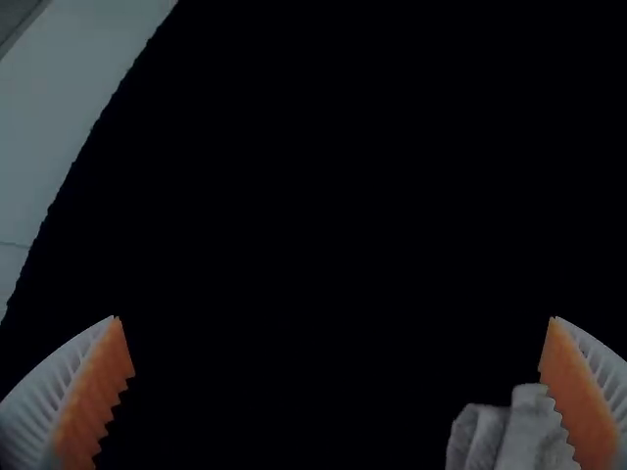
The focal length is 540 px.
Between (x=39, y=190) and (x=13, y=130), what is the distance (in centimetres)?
9.1

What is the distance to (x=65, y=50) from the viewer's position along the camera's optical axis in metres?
0.44

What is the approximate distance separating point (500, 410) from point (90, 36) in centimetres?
49.1

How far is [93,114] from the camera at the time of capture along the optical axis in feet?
1.26

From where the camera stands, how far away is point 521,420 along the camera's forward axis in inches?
8.43

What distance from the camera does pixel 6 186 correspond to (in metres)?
0.34

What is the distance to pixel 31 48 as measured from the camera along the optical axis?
0.45 metres

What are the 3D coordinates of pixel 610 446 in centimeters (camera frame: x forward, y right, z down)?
(8.4, 5.2, 3.9)

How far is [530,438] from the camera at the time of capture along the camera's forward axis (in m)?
0.21

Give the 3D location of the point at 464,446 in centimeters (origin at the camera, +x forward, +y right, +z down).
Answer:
(23.2, 5.8, 9.4)

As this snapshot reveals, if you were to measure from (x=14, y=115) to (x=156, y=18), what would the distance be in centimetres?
17.8

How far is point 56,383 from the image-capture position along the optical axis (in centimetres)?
9.2

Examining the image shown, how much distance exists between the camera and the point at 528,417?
0.703ft

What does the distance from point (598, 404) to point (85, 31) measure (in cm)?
54.8

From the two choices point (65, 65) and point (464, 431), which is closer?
point (464, 431)

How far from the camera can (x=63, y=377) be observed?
3.71 inches

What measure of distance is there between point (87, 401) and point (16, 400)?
0.67 inches

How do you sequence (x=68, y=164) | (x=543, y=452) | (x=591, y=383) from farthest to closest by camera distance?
(x=68, y=164) > (x=543, y=452) > (x=591, y=383)

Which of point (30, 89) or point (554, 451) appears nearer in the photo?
point (554, 451)

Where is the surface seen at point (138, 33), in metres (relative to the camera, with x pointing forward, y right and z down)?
(0.454, -0.198, -0.205)

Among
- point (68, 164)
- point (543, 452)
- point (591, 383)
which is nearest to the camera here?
point (591, 383)

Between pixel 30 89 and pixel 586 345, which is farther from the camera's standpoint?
pixel 30 89

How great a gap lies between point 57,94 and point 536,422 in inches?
17.38
